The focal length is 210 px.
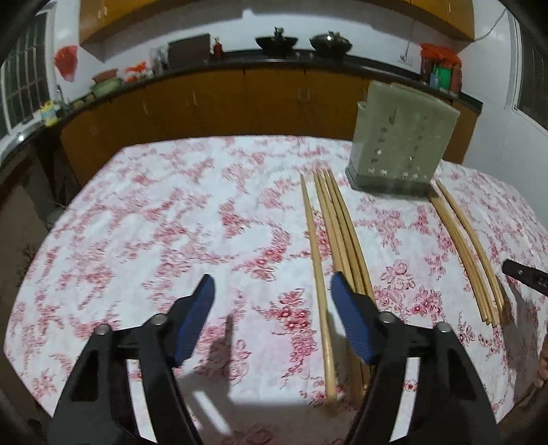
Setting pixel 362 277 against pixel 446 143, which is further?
pixel 446 143

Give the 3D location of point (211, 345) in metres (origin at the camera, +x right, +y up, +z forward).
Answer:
(-0.045, -0.090, 0.130)

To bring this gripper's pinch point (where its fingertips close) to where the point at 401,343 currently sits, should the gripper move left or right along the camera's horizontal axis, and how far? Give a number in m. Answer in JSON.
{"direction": "right", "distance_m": 0.047}

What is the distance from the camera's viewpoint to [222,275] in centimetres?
17.5

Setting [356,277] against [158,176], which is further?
[158,176]

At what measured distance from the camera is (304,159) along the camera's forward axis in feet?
1.042

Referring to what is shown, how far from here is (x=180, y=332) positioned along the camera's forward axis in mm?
67

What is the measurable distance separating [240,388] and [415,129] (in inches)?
11.96

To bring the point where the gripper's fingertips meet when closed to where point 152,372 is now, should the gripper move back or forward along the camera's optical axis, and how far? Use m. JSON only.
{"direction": "back", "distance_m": 0.086}

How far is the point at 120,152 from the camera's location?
37.8cm

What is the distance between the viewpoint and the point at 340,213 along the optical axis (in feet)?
0.744

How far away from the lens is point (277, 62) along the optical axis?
102.4 centimetres

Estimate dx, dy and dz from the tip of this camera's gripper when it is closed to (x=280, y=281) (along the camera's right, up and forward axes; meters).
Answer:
(0.006, -0.015, 0.041)

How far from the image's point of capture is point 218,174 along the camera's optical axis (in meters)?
0.287

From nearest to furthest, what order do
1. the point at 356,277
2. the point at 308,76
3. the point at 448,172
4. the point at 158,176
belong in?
the point at 356,277 < the point at 158,176 < the point at 448,172 < the point at 308,76

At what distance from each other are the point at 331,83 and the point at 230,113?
69.9 centimetres

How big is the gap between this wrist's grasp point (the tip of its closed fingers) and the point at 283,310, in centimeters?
4.1

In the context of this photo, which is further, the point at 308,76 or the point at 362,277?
the point at 308,76

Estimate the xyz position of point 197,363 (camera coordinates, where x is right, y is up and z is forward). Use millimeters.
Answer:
(-54, -100, 119)

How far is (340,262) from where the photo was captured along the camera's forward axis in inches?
7.07

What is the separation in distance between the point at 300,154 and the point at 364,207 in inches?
5.72

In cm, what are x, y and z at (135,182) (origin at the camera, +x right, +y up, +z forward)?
(-21.8, 6.3, 28.0)

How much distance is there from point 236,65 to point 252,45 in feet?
1.918

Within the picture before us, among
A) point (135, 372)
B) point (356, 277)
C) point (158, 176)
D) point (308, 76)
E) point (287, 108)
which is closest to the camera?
point (135, 372)

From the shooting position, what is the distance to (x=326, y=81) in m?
1.089

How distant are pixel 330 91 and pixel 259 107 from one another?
477 millimetres

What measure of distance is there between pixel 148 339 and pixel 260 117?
4.744 ft
